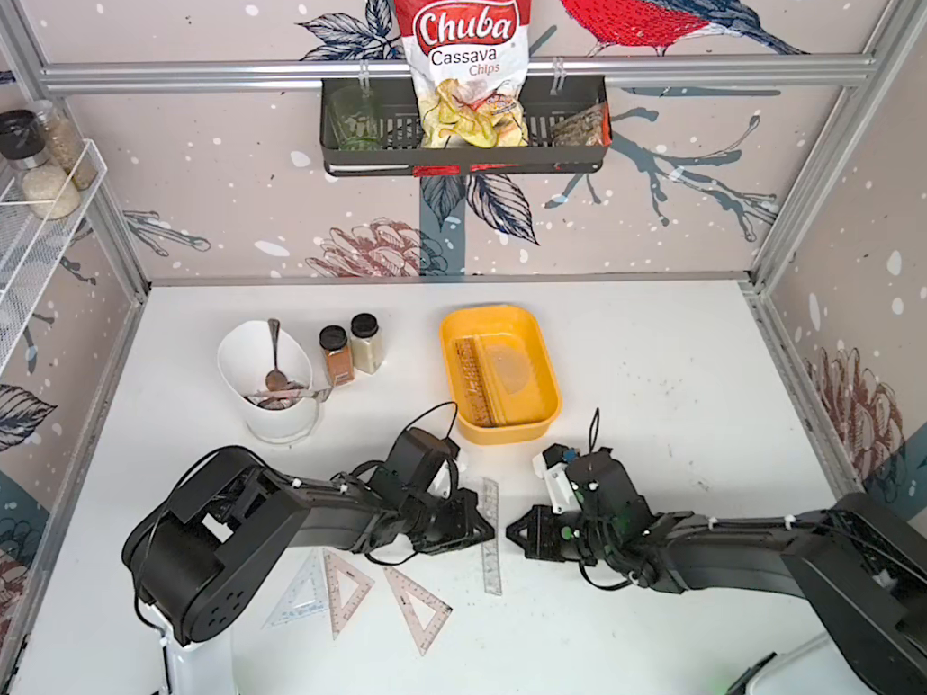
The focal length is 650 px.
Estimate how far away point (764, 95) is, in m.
1.026
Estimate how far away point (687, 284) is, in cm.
123.7
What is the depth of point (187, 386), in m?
1.074
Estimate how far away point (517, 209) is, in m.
1.191
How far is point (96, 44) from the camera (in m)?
0.914
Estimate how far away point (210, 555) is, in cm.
49.8
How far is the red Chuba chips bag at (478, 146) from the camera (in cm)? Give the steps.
Edge pixels: (426, 150), (529, 141)
Actual size ≈ 14.3 cm
Apparent size = √((529 - 426)² + (150 - 141)²) = 103 px
Depth = focal length × actual size / apparent size = 650 × 14.3 / 103 = 90.2 cm
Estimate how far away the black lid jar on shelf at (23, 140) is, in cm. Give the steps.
Edge pixels: (1, 113), (45, 168)
Actual size ≈ 8.4 cm
Apparent size = √((45 - 1)² + (168 - 113)²) = 70 px
Depth = focal length × actual size / apparent size = 650 × 8.4 / 70 = 78.0 cm
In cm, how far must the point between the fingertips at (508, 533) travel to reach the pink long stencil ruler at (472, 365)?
29.4
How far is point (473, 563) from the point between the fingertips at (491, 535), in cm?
4.5
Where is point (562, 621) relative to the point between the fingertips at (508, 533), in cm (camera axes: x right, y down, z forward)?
6.2, 9.5, -6.2
